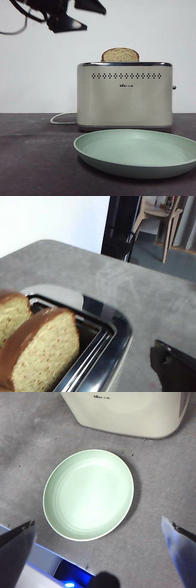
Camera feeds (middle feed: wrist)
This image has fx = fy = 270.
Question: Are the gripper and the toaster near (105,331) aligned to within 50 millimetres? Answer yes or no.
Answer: no

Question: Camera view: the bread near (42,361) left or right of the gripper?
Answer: left

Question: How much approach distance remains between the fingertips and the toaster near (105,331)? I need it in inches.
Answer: 5.8 inches

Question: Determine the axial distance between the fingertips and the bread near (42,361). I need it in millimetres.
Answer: 83 millimetres

